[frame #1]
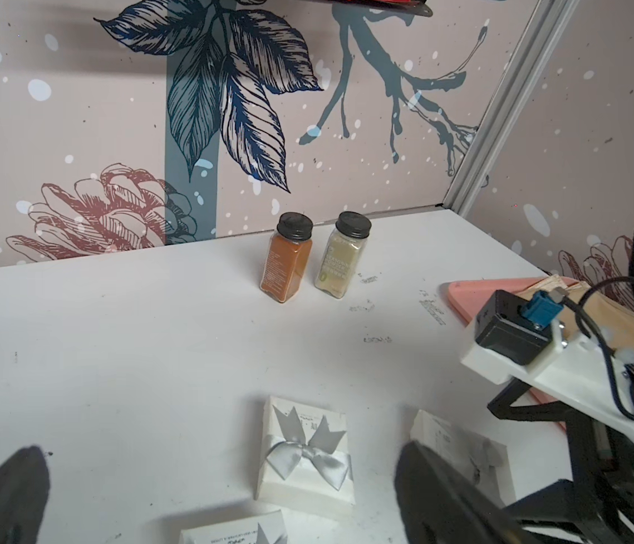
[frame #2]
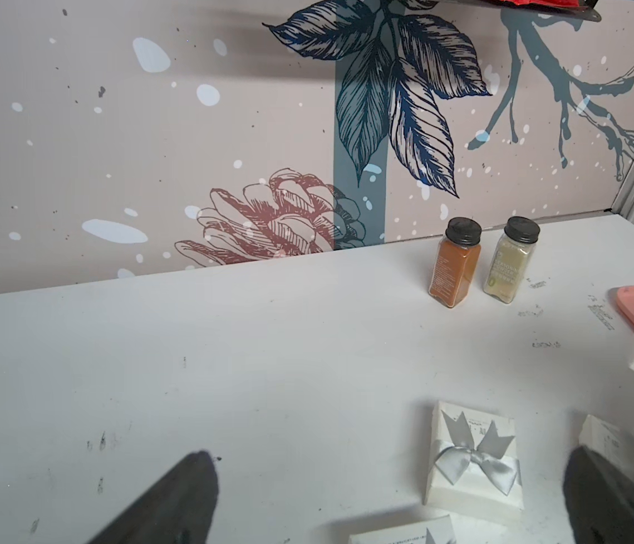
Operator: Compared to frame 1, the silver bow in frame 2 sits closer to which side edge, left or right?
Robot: right
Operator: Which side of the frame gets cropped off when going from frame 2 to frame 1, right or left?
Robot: left
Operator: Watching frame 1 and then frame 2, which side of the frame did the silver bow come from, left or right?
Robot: left
